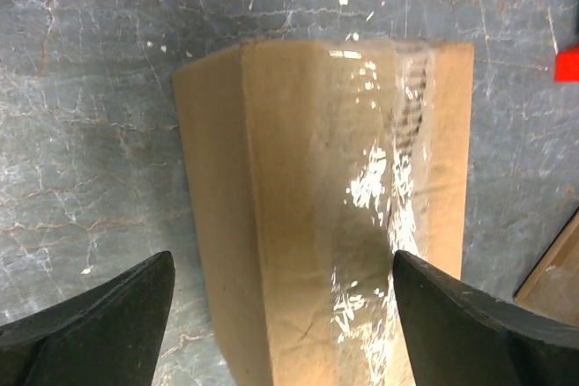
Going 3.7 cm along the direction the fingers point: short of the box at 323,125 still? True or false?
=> false
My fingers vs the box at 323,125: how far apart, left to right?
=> I'd say 14 mm to the right.
